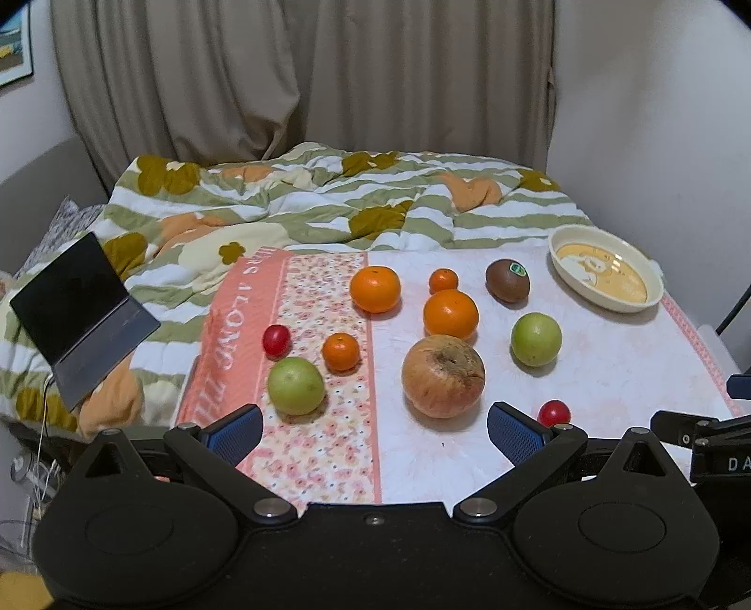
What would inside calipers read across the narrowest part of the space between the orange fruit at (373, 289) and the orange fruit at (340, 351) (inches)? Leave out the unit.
2

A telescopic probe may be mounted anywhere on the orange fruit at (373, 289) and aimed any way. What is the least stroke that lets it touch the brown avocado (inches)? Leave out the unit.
4

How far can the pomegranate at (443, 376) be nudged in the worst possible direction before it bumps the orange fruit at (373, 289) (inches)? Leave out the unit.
4

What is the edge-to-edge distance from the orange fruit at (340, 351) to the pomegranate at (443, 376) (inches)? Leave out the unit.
2

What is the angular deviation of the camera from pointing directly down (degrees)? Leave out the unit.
47

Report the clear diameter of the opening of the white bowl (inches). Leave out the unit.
7

